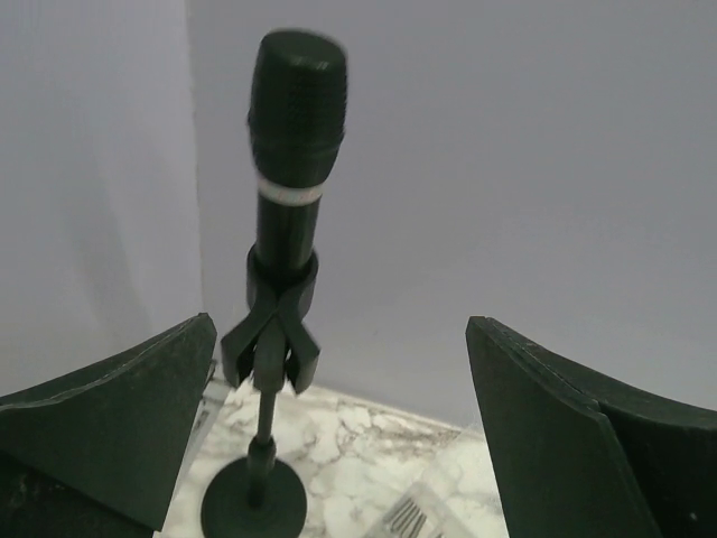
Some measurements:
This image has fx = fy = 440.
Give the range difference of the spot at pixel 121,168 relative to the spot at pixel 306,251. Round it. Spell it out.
Five centimetres.
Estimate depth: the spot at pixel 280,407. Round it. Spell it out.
Fifty-six centimetres.
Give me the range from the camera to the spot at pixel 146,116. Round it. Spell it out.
Thirty-two centimetres.
